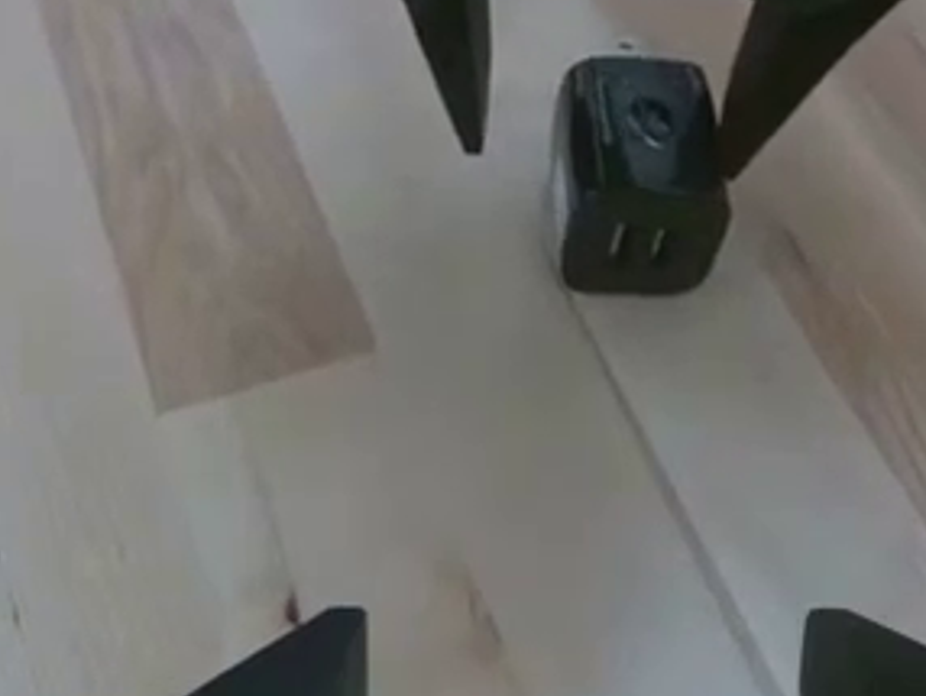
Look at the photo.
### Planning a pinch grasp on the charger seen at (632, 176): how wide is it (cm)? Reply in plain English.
The charger seen at (632, 176) is roughly 3.0 cm across.

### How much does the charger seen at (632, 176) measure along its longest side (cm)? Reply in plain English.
The longest visible dimension of the charger seen at (632, 176) is 4.9 cm.

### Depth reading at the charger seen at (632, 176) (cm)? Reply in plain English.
The depth of the charger seen at (632, 176) is 20.4 cm.

